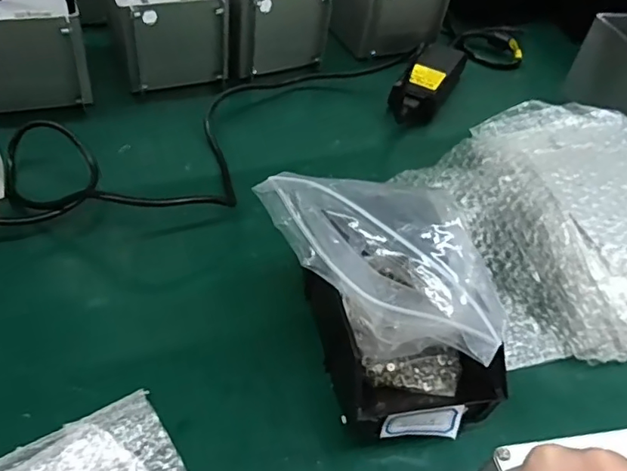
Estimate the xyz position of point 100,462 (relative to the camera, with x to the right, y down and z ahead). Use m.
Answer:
(-0.134, 0.142, 0.321)

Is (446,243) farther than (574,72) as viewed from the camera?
No

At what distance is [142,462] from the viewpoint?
329 mm

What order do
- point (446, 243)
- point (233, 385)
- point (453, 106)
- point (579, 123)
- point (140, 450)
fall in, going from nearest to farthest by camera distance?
point (446, 243) < point (140, 450) < point (233, 385) < point (579, 123) < point (453, 106)

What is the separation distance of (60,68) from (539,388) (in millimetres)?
544

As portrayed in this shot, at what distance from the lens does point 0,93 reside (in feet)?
1.795

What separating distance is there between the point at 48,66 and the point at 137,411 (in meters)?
0.387

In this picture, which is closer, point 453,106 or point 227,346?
point 227,346

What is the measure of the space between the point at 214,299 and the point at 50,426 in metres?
0.154

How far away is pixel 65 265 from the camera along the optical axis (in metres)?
0.449

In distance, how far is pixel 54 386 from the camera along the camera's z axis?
0.365m

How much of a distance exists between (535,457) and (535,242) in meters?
0.250

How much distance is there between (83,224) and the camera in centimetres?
47.9

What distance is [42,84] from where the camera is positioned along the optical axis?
1.799ft

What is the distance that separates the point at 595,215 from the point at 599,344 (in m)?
0.107

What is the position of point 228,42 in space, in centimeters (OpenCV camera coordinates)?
(-10.4, -23.3, 63.3)

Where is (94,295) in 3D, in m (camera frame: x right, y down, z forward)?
(-0.185, 0.050, 0.432)

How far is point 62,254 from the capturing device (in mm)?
455

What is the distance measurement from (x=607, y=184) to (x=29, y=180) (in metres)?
0.537

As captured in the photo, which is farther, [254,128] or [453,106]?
[453,106]

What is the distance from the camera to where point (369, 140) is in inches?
24.89

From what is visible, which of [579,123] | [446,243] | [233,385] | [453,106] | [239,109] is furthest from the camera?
[453,106]

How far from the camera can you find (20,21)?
0.506 meters
